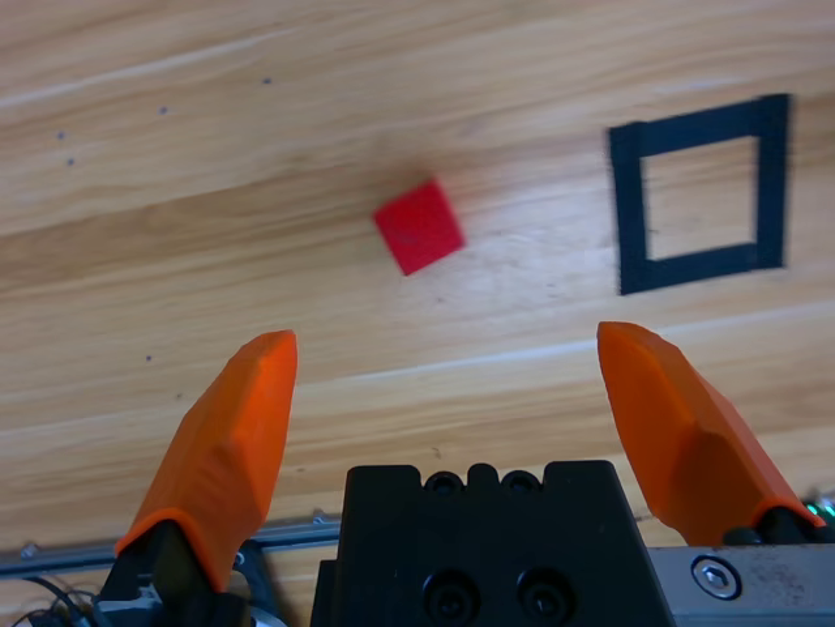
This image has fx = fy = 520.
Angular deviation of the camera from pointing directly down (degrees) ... 19
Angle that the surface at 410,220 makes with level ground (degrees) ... 1
